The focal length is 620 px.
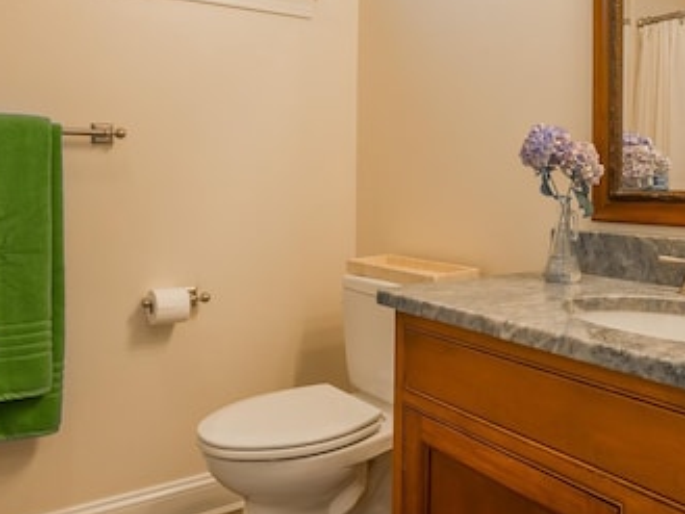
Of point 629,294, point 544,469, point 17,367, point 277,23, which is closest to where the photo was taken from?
point 544,469

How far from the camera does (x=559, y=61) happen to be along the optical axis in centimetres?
150

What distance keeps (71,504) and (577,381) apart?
5.07 feet

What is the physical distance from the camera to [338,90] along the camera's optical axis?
2.17 metres

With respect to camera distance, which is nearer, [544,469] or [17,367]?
[544,469]

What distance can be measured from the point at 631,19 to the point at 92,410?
1.74 meters

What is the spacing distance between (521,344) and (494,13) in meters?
1.07

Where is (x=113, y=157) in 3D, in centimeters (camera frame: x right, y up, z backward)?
(-66, 29, -178)

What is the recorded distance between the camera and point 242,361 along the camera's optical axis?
6.82 feet

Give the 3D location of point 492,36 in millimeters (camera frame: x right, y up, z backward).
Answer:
(411, 608, -1661)

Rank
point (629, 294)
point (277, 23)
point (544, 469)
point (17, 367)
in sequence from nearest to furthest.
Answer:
point (544, 469)
point (629, 294)
point (17, 367)
point (277, 23)

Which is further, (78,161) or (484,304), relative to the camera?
(78,161)

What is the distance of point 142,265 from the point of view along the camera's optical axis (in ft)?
6.11

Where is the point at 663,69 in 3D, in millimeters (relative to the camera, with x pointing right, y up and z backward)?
(684, 402, -1301)

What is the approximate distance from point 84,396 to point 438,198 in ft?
3.87

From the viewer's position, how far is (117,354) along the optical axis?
1.86 metres

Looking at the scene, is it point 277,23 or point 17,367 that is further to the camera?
point 277,23

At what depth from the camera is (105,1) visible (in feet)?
5.62

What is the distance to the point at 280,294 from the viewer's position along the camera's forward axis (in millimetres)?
2134

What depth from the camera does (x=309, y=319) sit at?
2204mm

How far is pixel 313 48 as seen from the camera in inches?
82.3

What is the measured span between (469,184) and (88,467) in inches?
53.8

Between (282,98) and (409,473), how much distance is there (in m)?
1.30
